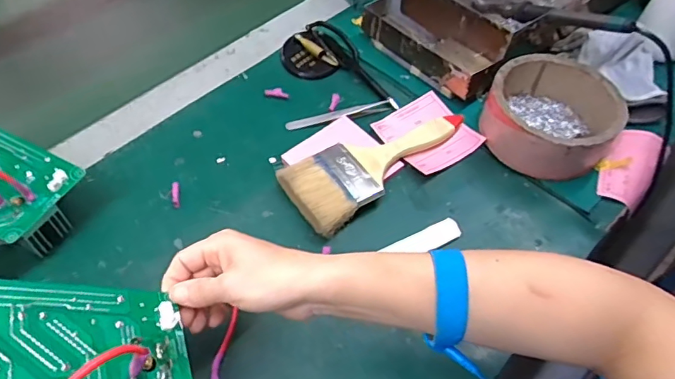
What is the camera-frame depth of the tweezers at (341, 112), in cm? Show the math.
Opposite edges: (285, 127), (396, 102)
True size parallel to the image plane ≈ 12.0 cm
Size in pixels = sqrt((396 - 285)^2 + (127 - 102)^2) = 114 px
Focal length ≈ 490 px
Distance from the camera = focal length * true size / size in pixels = 490 * 12.0 / 114 = 51.6 cm
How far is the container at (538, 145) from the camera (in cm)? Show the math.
Opposite edges: (479, 117), (628, 117)
True size parallel to the image plane ≈ 14.9 cm
Size in pixels = 628 - 479 = 149 px
Distance from the camera = focal length * true size / size in pixels = 490 * 14.9 / 149 = 49.0 cm
